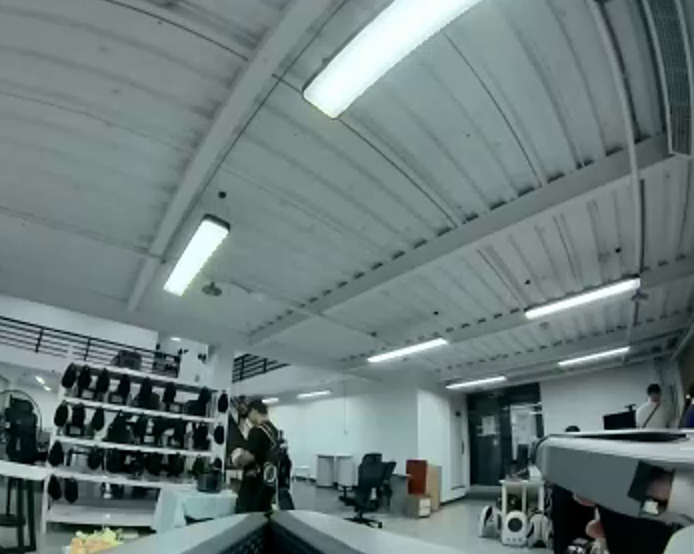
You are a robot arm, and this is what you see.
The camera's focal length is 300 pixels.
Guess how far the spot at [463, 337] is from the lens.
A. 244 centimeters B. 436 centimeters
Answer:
B
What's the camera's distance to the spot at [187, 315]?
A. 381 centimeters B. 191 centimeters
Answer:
A
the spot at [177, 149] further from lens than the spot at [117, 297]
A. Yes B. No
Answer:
B
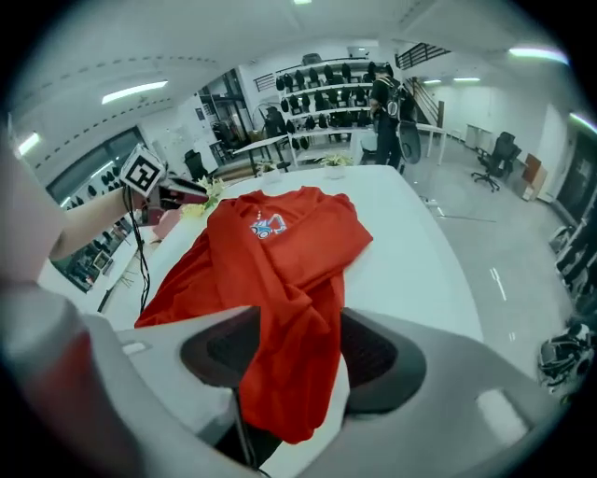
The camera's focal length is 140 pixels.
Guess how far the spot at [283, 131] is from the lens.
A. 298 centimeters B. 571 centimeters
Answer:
A
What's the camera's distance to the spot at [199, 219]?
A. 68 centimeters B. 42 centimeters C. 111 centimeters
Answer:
B
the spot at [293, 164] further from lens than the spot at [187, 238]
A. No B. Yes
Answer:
B
